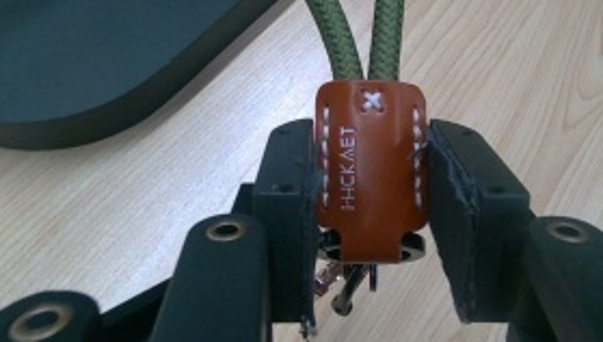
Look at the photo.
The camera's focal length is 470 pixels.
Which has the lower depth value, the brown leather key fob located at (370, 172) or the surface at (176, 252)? The brown leather key fob located at (370, 172)
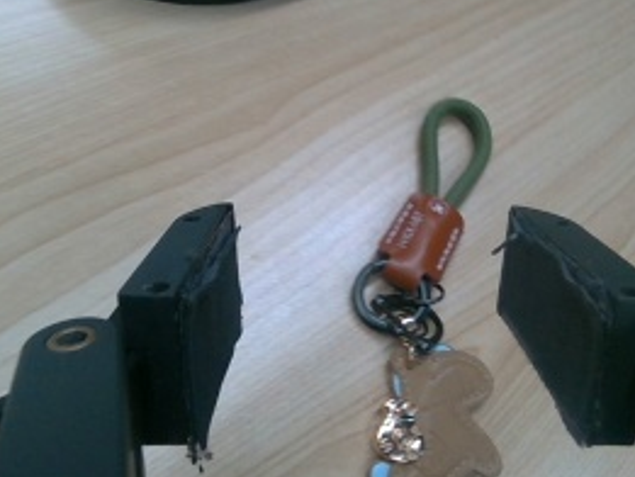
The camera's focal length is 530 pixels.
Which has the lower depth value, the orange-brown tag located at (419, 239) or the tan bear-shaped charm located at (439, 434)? The tan bear-shaped charm
